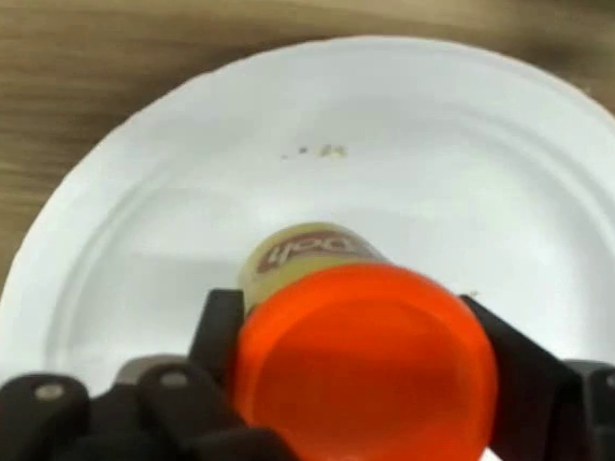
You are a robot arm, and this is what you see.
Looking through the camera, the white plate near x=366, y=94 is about 0.215 m away.
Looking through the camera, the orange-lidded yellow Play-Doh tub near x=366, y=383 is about 0.147 m away.
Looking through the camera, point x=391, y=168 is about 0.240 m away.
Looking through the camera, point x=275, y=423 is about 0.145 m away.
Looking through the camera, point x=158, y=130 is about 0.206 m away.
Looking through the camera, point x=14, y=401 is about 0.111 m away.
